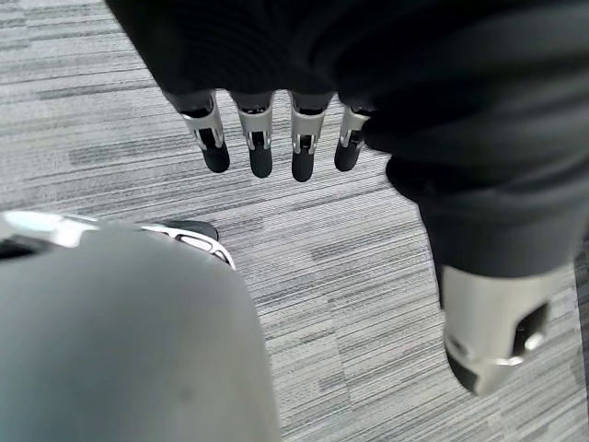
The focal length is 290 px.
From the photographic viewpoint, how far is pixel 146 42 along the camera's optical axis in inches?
2.75

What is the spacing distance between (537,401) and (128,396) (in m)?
1.22

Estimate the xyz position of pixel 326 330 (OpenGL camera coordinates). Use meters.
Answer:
(0.060, -0.218, -0.682)

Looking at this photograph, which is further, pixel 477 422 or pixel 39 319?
pixel 477 422

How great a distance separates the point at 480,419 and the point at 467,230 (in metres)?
1.06

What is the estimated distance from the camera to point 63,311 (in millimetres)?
125

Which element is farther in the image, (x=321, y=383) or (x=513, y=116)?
(x=321, y=383)

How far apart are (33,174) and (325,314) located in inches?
24.56

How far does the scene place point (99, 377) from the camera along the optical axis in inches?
4.50

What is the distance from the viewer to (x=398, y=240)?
0.72 meters

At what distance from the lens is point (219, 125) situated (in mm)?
142

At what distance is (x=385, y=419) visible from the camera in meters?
0.74

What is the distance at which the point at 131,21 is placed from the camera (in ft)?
0.21

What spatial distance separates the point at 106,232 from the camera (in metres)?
0.17

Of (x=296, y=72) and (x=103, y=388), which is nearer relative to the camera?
(x=296, y=72)

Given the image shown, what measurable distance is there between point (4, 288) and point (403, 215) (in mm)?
718

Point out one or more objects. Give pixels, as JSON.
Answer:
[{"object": "grey striped floor", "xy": [368, 275]}]

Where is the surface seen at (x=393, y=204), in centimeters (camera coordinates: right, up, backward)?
(22.9, 8.2, -71.4)
